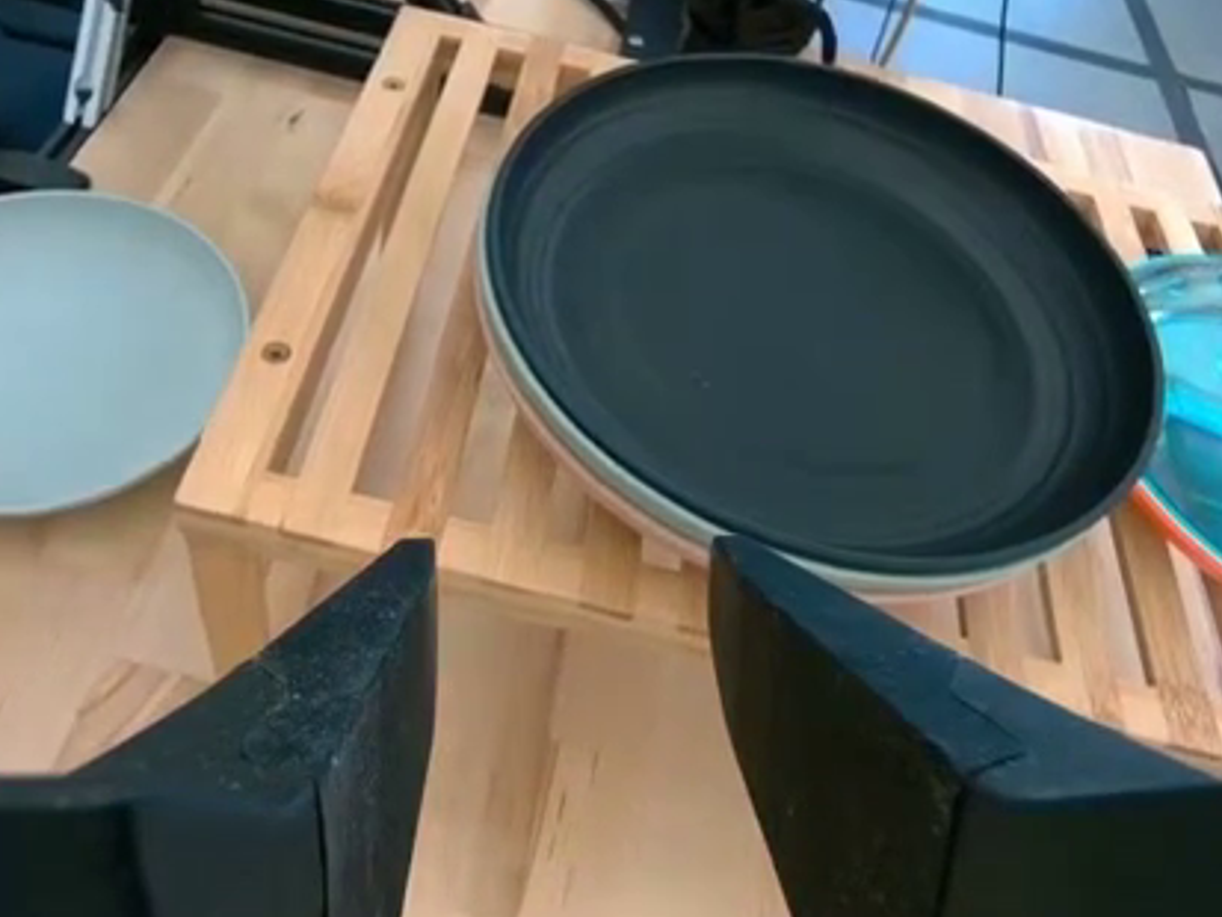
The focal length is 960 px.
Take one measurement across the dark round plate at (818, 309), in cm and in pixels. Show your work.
Real size ~ 18.9 cm
Edge pixels: (510, 157), (1135, 470)
Apparent size = sqrt((1135 - 510)**2 + (470 - 157)**2) = 699 px
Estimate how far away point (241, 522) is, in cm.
25.5
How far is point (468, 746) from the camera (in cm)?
38.9
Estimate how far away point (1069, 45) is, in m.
2.516
